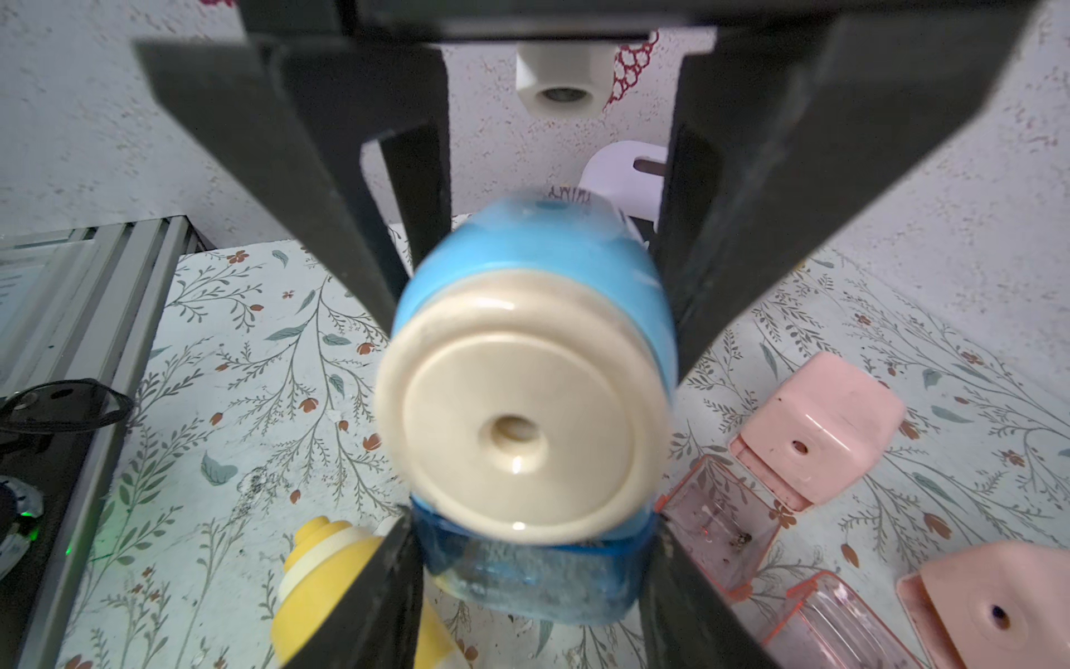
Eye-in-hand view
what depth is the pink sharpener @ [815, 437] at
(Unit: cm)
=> 20.1cm
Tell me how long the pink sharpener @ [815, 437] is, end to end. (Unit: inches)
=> 3.5in
